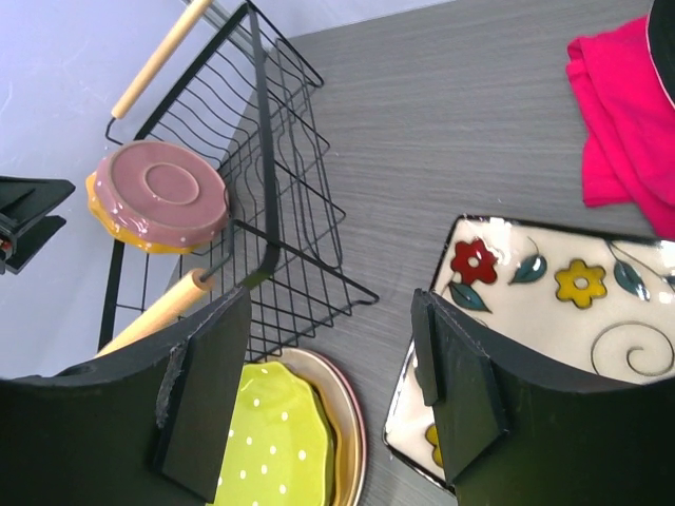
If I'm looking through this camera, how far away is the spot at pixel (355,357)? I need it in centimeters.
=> It's 43.8 centimeters away.
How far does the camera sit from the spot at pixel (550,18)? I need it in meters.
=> I'd estimate 0.427 meters.
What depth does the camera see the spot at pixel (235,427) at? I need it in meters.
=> It's about 0.451 meters away.
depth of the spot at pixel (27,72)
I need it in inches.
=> About 22.7 inches from the camera.
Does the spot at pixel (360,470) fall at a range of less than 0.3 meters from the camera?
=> no
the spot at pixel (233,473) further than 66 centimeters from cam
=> no
